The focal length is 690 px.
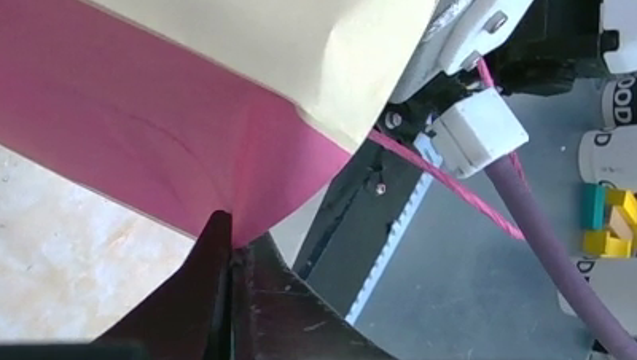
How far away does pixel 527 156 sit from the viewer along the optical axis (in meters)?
0.72

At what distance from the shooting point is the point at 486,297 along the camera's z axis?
669 mm

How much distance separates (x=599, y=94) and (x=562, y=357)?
2.898ft

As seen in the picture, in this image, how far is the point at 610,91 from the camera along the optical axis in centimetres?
84.1

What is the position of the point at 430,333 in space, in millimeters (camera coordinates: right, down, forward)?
(91, 127, 600)

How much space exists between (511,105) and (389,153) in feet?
0.69

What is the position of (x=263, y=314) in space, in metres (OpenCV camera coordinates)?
(-0.007, 0.017, 0.090)

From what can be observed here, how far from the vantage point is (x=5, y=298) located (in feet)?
1.06

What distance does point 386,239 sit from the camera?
1.782 ft

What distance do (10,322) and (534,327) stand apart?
559 mm

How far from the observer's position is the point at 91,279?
358mm

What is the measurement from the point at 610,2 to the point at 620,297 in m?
0.37

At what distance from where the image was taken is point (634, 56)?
0.45 metres

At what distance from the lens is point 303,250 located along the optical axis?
47.2cm

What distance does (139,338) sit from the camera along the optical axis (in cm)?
7.9

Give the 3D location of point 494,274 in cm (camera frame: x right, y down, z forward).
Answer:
(16.2, 8.8, 67.8)

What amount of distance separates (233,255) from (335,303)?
0.39 metres
